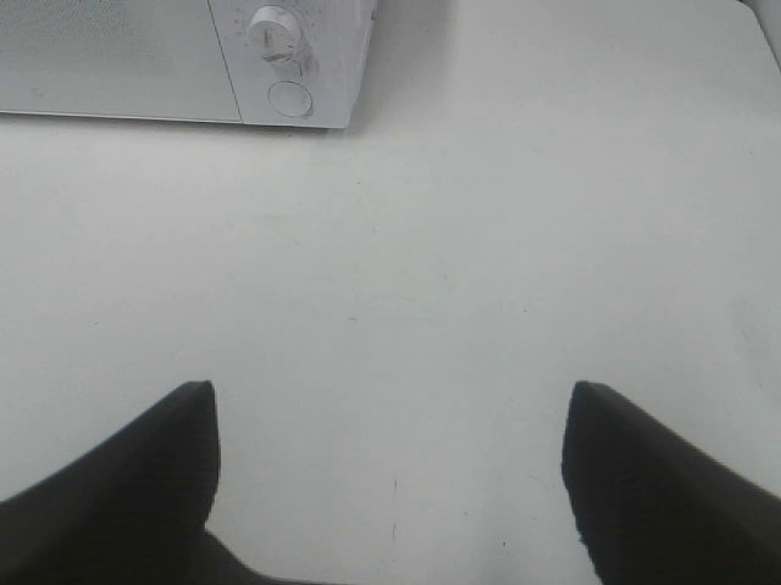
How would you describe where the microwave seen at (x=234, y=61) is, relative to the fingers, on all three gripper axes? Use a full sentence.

The fingertips will meet the microwave after a gripper-frame move of 11.2 cm to the left, 5.4 cm up and 40.1 cm forward.

